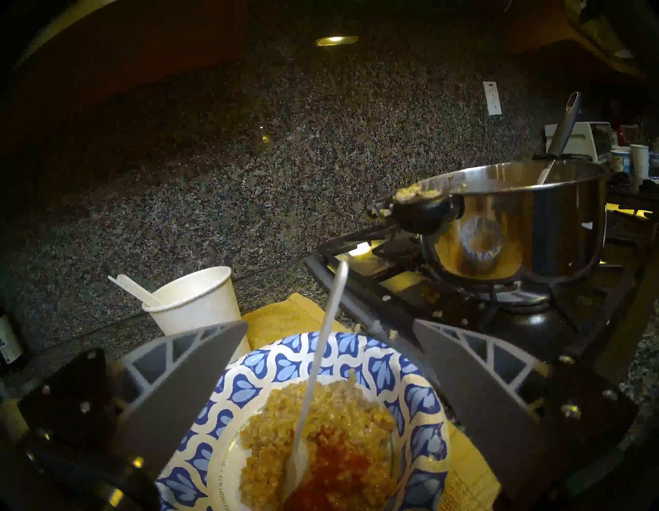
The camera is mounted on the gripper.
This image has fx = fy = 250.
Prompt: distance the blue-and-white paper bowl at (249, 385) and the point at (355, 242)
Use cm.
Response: 37.3 cm

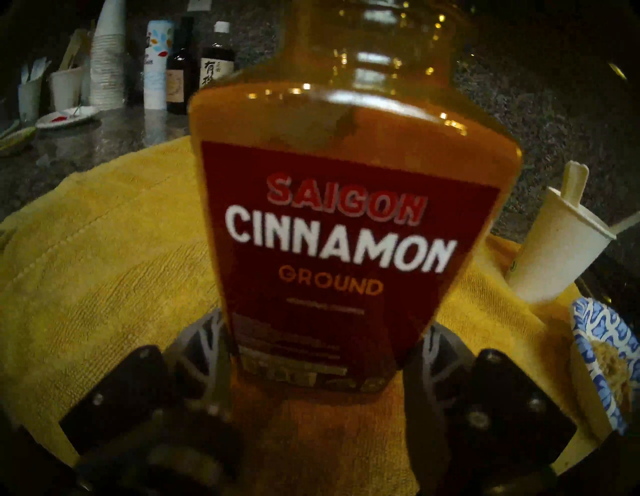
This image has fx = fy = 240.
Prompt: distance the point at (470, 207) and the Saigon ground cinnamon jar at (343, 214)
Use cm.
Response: 2.8 cm

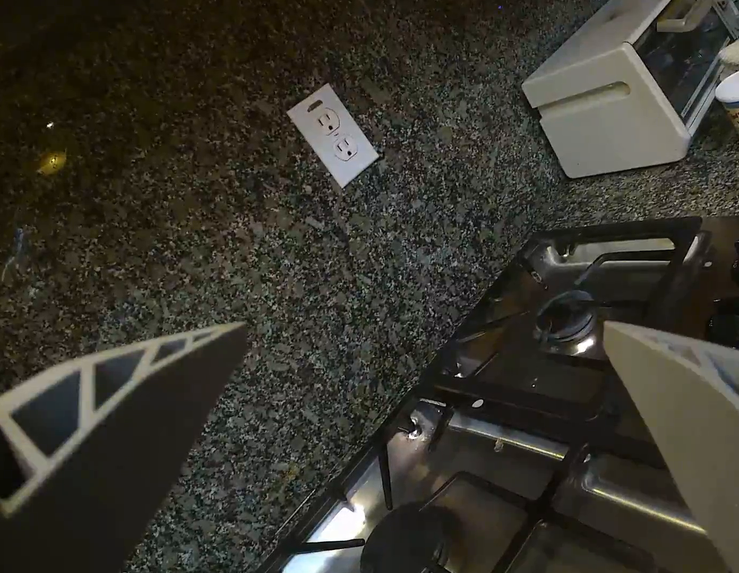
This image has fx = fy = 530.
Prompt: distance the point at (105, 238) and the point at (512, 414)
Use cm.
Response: 42.3 cm

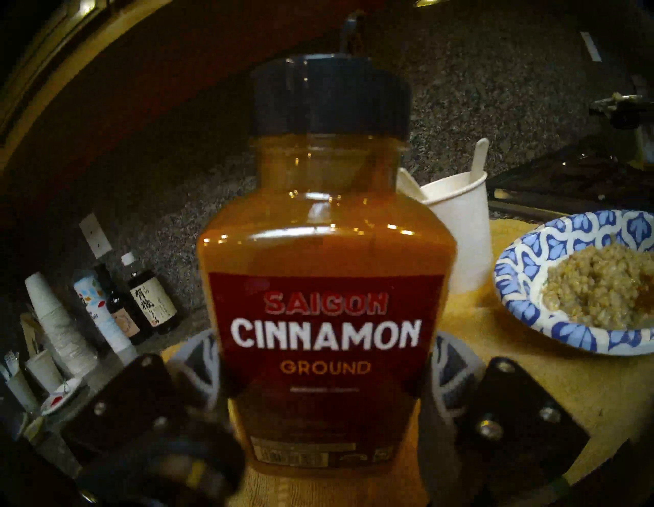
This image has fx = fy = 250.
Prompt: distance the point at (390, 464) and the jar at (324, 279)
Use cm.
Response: 9.5 cm

